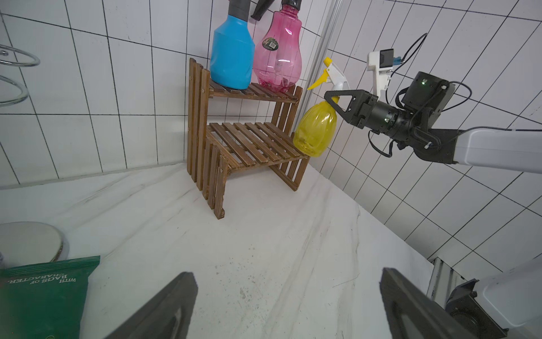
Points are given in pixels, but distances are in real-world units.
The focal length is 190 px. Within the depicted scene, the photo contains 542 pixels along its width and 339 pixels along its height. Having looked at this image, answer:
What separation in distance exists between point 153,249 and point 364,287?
1.521ft

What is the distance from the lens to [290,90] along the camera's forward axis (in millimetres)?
584

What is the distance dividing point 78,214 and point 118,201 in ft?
0.207

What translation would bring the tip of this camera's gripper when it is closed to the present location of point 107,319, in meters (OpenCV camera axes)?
(-0.251, 0.151, 0.179)

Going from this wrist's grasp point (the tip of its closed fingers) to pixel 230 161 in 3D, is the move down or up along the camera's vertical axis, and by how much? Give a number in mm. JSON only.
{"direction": "up", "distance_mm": 69}

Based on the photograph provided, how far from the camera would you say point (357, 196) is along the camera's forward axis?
0.754 m

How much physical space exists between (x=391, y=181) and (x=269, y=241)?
477 mm

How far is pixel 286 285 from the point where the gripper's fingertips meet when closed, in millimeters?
344

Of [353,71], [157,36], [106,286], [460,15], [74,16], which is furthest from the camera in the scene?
[353,71]

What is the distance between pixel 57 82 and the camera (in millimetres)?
372

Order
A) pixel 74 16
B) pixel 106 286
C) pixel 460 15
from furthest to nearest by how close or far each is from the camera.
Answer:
pixel 460 15 → pixel 74 16 → pixel 106 286

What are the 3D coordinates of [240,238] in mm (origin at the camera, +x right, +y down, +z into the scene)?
(-93, 149, 445)

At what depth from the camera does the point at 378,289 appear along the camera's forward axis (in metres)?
0.452

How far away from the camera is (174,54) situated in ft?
1.561

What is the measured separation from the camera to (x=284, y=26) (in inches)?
18.77

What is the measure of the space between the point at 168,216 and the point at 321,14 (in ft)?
2.600

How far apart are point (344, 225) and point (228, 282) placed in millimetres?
382

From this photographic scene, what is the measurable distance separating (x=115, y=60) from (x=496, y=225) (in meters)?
1.007

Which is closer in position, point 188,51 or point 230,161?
point 230,161

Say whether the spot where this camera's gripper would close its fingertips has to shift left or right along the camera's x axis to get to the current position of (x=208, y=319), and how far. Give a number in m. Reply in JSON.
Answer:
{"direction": "left", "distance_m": 0.118}

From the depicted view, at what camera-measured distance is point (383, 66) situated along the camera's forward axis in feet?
1.129

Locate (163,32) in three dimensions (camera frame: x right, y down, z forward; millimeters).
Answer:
(-273, -301, 441)

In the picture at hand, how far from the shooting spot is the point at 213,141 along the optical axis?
437 mm

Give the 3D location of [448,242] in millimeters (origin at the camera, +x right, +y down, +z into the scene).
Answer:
(517, 208, 586)

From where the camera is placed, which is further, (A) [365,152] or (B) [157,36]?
(A) [365,152]

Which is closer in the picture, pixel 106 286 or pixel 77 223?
pixel 106 286

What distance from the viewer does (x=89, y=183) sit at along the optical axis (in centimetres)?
43.1
